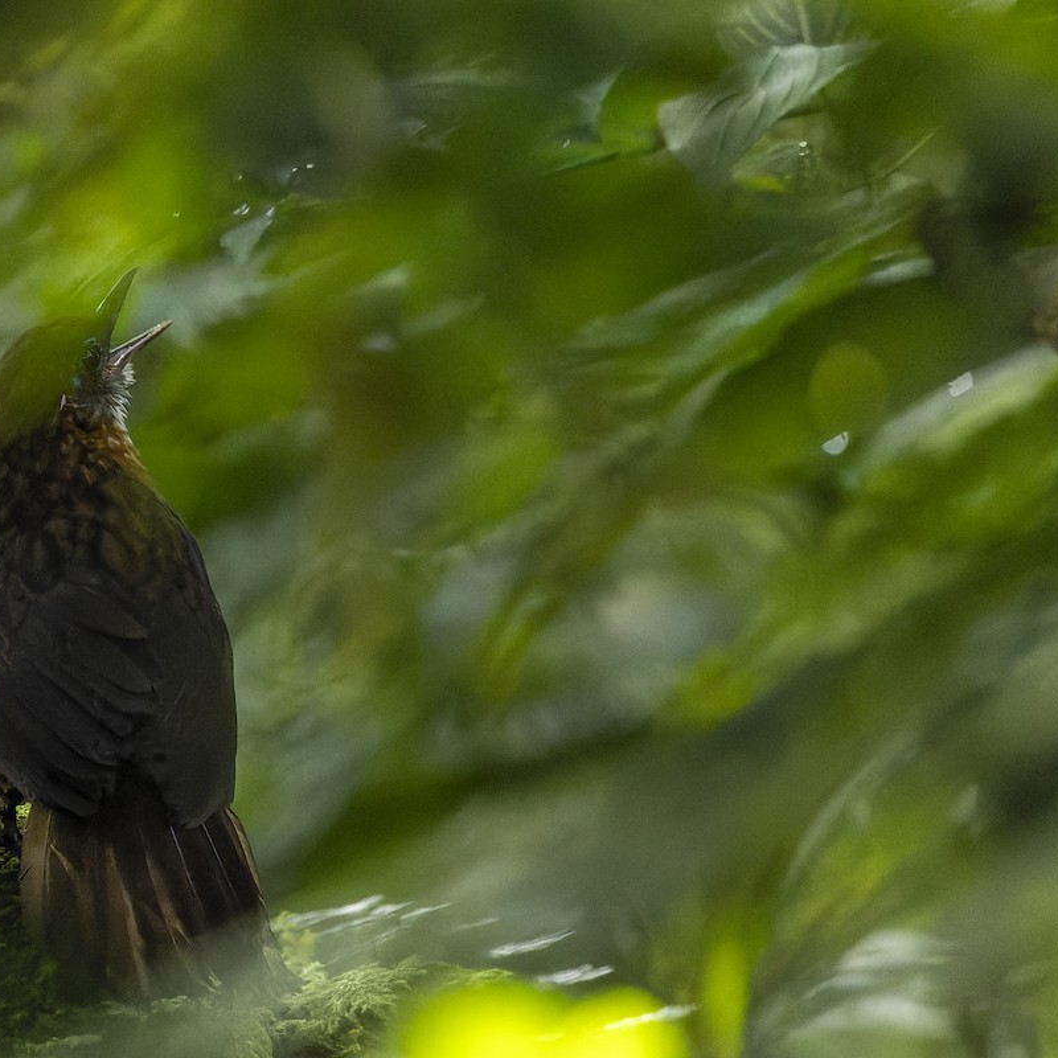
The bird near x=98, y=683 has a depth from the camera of 18.1 in.
